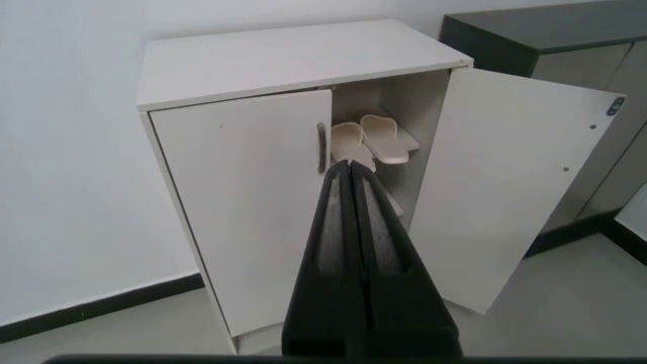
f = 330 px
Input: is the spot at column 514, row 126 further away than 100 cm from cam
Write 1 for yes and 0 for no.
Output: 0
Input: Which is the more distant of the spot at column 611, row 305 and the spot at column 410, row 64?
Output: the spot at column 611, row 305
Input: For this image, determine the depth of the spot at column 241, row 176. Answer in centimetres. A rough figure will do.
Output: ~51 cm
Input: Who's farther from the camera here, the cream slippers located at column 374, row 142 or the spot at column 54, row 253?
Output: the spot at column 54, row 253
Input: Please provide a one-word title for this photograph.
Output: Cabinet
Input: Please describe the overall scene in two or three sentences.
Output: A low white cabinet stands against a pale wall, with its left door closed and its right door open to reveal light-coloured slippers inside. A dark gripper extends into the view from the bottom of the image, pointing towards the cabinet. Part of a second cabinet with a dark top is visible at the upper right, and the floor is a light grey.
